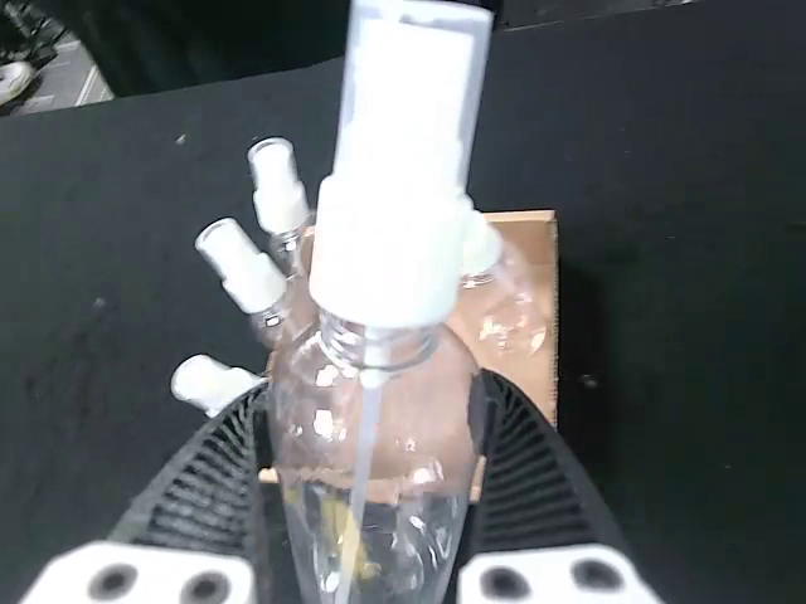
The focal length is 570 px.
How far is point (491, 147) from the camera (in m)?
0.387
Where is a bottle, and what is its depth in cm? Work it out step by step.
Position in the image: (253, 282)
Edges: (230, 296), (275, 266)
Size in the image = sqrt((275 - 230)^2 + (296 - 266)^2) = 54 px
Real size ≈ 2.5 cm
Depth = focal length * real size / size in the image = 570 * 2.5 / 54 = 26.4 cm
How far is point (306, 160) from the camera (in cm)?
44.2
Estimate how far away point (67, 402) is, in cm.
43.9
